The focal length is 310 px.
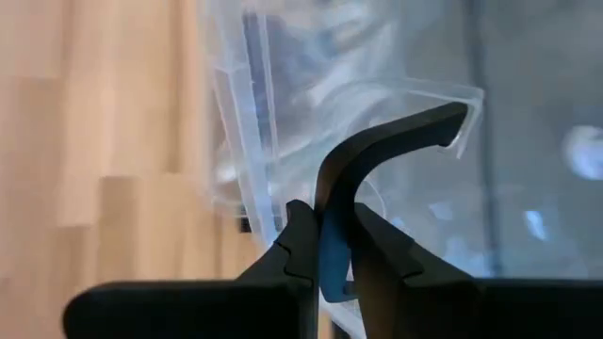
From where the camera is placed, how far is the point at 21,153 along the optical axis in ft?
1.064

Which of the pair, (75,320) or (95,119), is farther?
(95,119)

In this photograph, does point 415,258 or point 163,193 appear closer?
point 415,258

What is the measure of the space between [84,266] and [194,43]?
29.6 centimetres

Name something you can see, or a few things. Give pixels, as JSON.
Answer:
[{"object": "lid", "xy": [284, 113]}]

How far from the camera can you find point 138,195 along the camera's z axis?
35.6 centimetres

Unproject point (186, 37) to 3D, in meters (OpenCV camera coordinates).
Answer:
(-0.151, -0.172, 0.401)

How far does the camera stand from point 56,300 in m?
0.316

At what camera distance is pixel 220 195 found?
38.7 cm

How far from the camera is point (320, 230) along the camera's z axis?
96 millimetres

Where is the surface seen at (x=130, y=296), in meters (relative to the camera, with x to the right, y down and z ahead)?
(-0.019, 0.015, 0.034)

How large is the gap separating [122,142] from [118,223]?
0.094 m

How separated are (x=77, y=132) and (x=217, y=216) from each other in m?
0.183

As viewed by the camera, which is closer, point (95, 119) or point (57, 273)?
point (57, 273)

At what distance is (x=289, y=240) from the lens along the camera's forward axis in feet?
0.247

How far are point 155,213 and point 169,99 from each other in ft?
0.464

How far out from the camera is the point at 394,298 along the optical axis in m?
0.062

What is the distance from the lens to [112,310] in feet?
0.114
